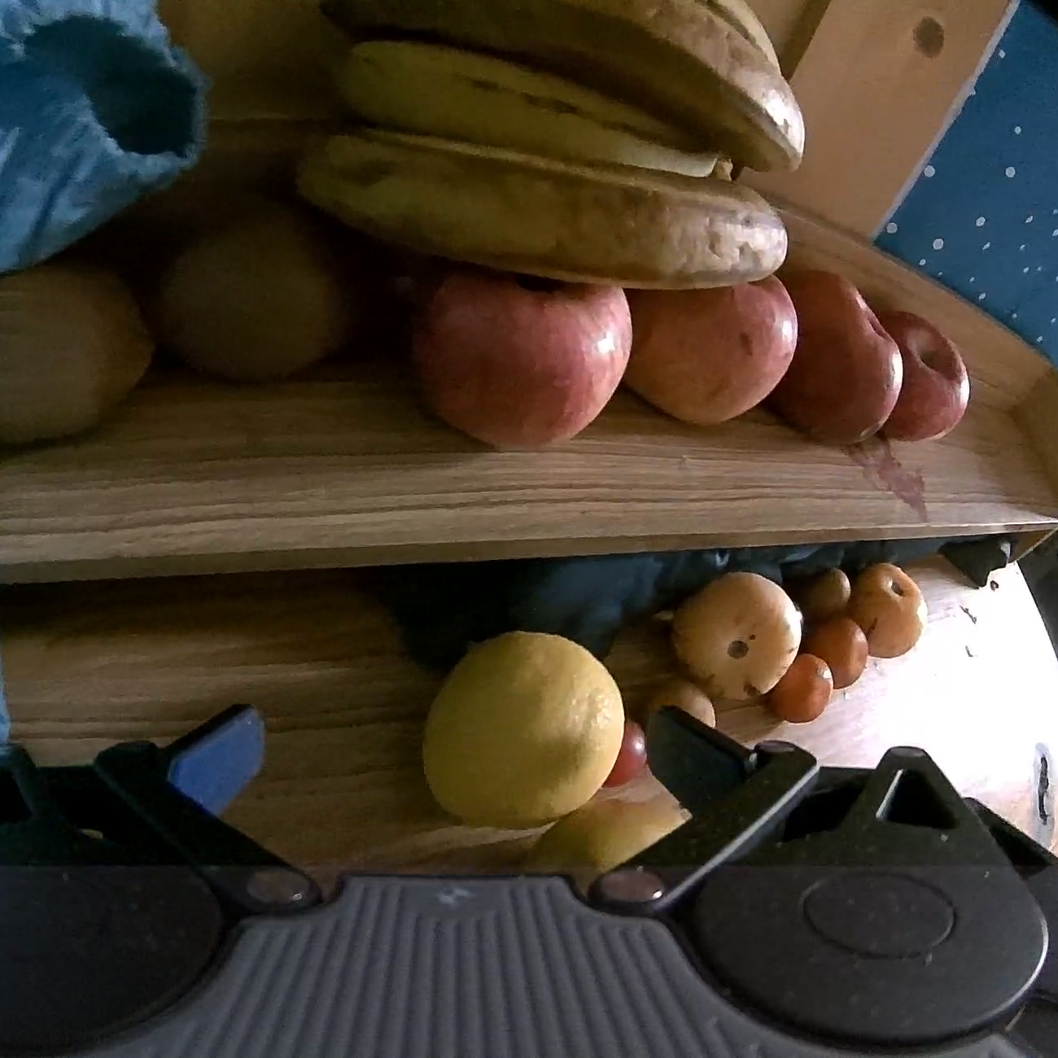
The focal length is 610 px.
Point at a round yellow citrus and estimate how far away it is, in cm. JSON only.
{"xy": [524, 721], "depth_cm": 15.3}
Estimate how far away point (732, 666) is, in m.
0.201
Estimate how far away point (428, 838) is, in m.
0.179
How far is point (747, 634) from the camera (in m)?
0.198
